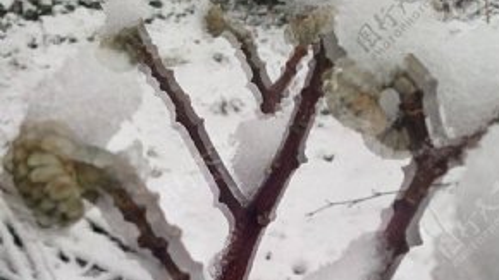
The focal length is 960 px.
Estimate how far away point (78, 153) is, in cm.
30.1
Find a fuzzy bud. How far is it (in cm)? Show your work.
Location: (52, 174)
Edges: (26, 124), (78, 220)
Size in the image = √((78 − 26)² + (220 − 124)²) = 109 px
True size ≈ 3.4 cm
Distance from the camera = focal length × true size ÷ size in the image = 960 × 3.4 ÷ 109 = 29.9 cm
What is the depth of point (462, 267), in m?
0.25
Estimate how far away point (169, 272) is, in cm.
31.7
